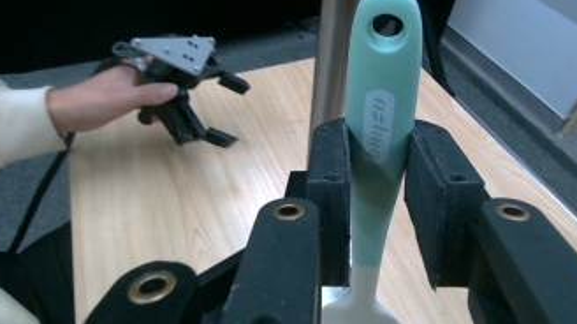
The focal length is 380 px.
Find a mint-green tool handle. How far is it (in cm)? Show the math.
Location: (384, 60)
Opposite edges: (347, 123), (410, 128)
Size in the image = √((410 - 347)² + (128 - 123)²) = 63 px
Physical size ≈ 1.6 cm
Depth = focal length · physical size / size in the image = 380 · 1.6 / 63 = 9.7 cm
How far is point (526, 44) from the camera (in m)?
1.581
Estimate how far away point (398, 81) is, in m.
0.091
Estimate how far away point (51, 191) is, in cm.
118.8
